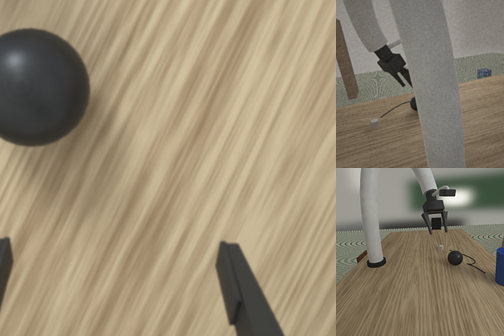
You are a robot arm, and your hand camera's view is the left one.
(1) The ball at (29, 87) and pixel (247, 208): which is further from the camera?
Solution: pixel (247, 208)
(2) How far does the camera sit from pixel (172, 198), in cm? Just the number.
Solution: 29.0
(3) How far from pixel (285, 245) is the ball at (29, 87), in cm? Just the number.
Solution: 20.2
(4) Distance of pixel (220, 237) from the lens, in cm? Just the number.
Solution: 29.8
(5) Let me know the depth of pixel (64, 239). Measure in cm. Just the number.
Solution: 28.3
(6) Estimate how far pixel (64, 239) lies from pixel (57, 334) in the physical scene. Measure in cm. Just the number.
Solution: 6.7
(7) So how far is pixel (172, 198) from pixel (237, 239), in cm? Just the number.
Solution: 5.3
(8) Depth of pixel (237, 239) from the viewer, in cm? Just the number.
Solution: 30.0
